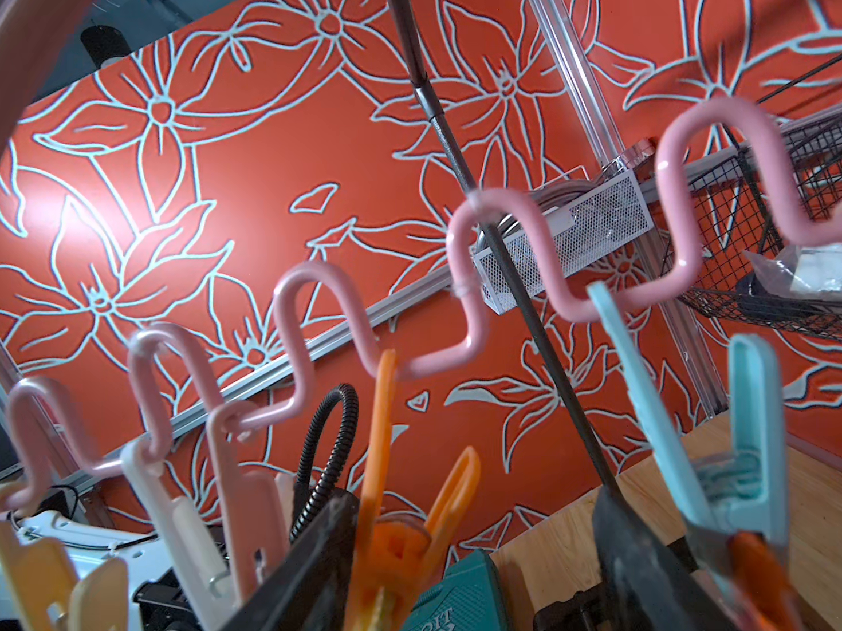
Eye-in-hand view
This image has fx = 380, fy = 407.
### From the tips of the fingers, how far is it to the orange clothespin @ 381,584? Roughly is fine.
0.03 m

